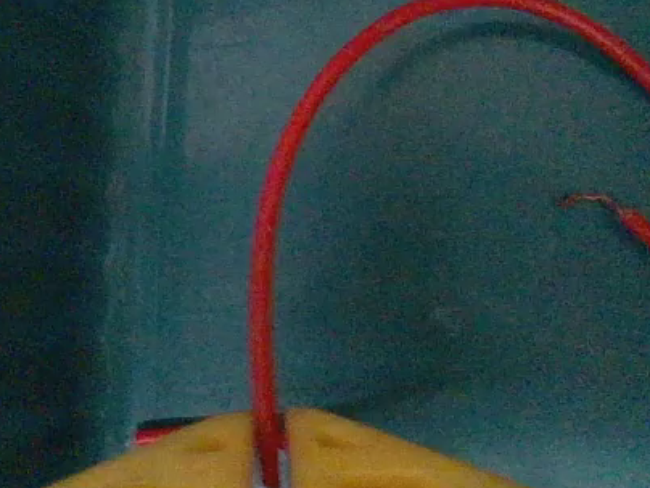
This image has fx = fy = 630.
Input: Depth to the surface at (108, 356), please. Give it in centimetres.
Output: Approximately 12.6 cm.
Input: From where this photo was taken, how far away is the surface at (232, 438) in centimetres?
Output: Approximately 8.1 cm.
Input: What's the distance from my viewpoint to the surface at (596, 269) in centimetres?
Output: Approximately 12.1 cm.
Input: Report the depth value at the surface at (637, 424). Give it in centimetres.
Output: Approximately 12.1 cm.
